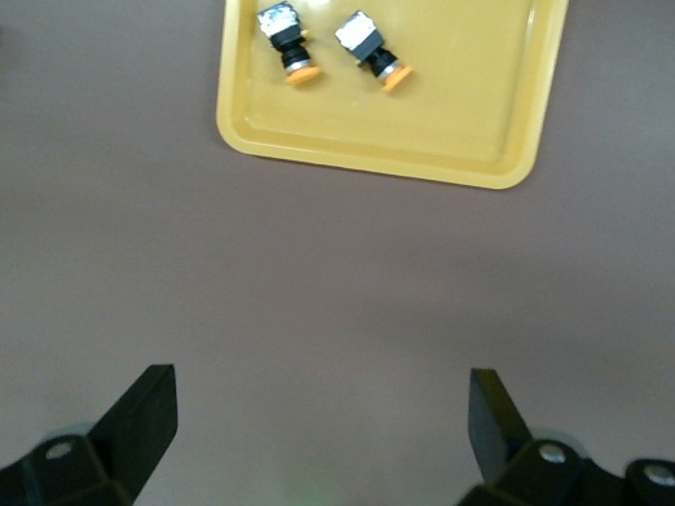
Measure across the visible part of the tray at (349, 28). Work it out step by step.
Real span ≈ 33.9 cm
Edges: (225, 11), (555, 58)
Apparent span = sqrt((555 - 225)^2 + (58 - 11)^2) = 333 px
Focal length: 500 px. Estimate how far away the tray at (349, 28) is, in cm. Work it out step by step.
Depth = focal length * real span / apparent span = 500 * 33.9 / 333 = 50.9 cm
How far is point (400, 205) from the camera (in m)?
0.56
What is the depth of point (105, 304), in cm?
58.8
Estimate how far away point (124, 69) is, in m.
0.53
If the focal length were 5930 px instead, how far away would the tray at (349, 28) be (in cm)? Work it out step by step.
Depth = focal length * real span / apparent span = 5930 * 33.9 / 333 = 603.7 cm
